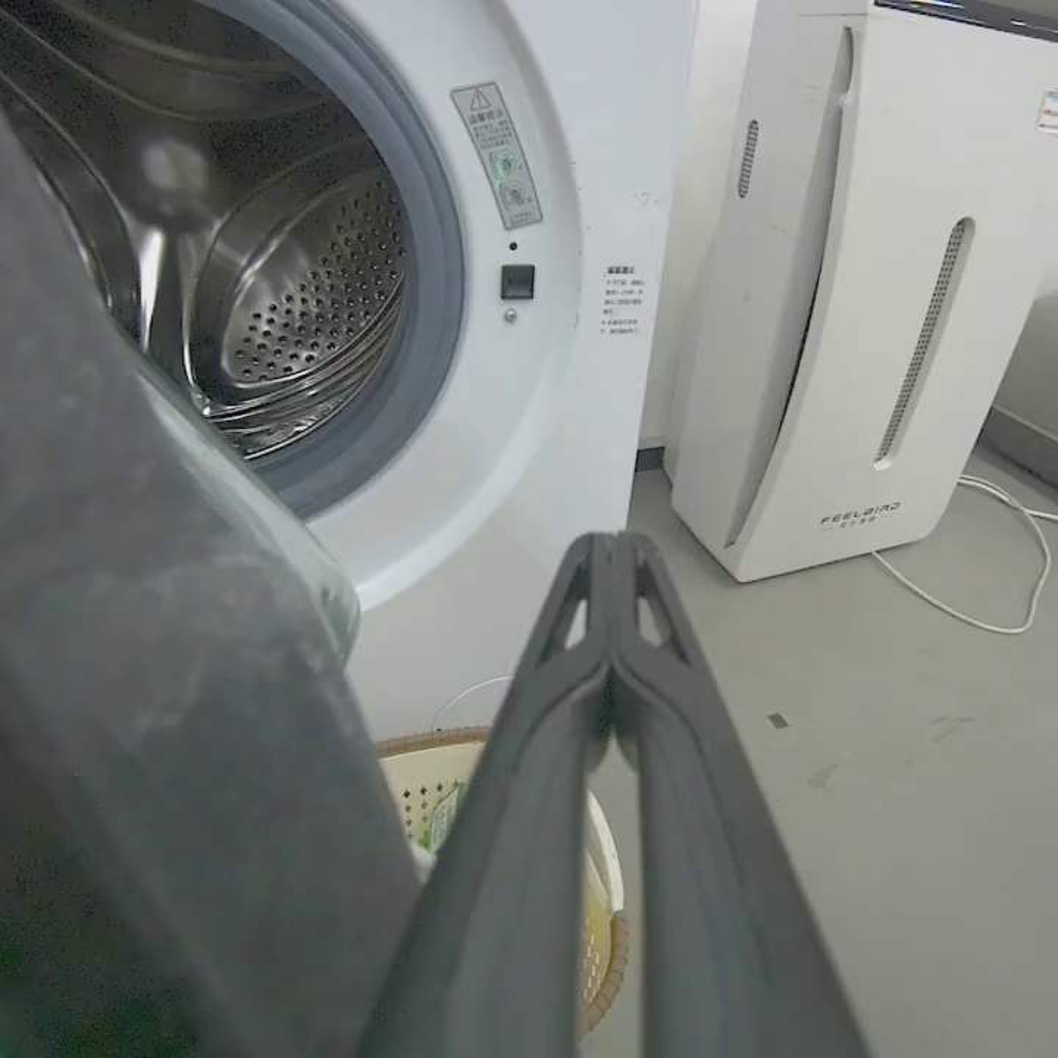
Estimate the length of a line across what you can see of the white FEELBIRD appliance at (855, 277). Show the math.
Physical span ≈ 40.3 cm
Edges: (709, 246), (1026, 314)
Span in pixels = √((1026 − 709)² + (314 − 246)²) = 324 px
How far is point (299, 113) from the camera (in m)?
0.659
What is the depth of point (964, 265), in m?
0.811
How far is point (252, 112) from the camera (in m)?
0.631
